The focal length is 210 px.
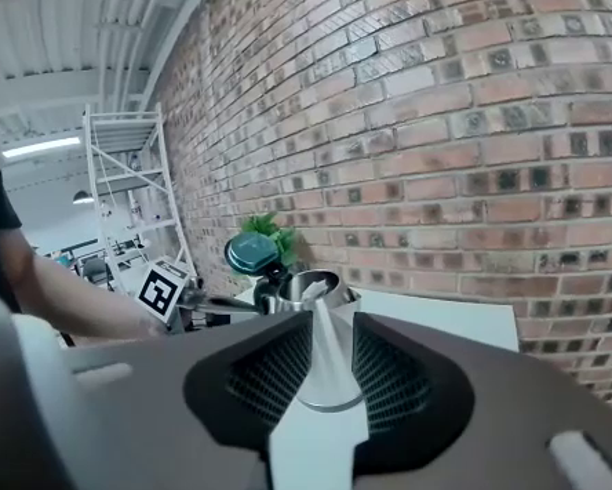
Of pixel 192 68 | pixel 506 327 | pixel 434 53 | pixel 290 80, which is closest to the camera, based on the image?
pixel 434 53

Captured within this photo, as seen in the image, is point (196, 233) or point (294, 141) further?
point (196, 233)

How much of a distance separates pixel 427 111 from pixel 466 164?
14.1cm

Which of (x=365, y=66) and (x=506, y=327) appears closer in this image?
(x=506, y=327)

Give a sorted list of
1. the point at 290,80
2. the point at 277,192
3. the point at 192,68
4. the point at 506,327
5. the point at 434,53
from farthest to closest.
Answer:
the point at 192,68 > the point at 277,192 > the point at 290,80 > the point at 506,327 > the point at 434,53

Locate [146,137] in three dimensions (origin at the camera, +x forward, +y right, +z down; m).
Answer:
(1.613, -1.574, -0.963)

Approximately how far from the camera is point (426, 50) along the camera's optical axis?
273 millimetres

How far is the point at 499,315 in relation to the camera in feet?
1.121

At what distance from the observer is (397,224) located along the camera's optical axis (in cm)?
47.8

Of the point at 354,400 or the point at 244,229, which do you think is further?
the point at 244,229

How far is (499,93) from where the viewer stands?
8.79 inches

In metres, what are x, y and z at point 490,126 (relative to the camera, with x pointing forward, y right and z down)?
(0.264, 0.350, -0.217)

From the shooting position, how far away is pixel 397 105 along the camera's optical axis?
0.368 m

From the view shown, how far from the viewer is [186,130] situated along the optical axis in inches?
44.23

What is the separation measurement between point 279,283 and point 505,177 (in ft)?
1.513

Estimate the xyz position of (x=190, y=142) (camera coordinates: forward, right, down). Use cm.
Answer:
(111.7, -72.6, -59.9)

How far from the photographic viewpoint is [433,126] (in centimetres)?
33.8

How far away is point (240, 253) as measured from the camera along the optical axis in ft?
0.982

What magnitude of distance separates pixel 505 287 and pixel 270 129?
0.820m

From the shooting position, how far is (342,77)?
0.422m

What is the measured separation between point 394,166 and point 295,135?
1.083 feet

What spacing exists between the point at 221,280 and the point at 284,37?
4.596ft

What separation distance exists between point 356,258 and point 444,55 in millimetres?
558
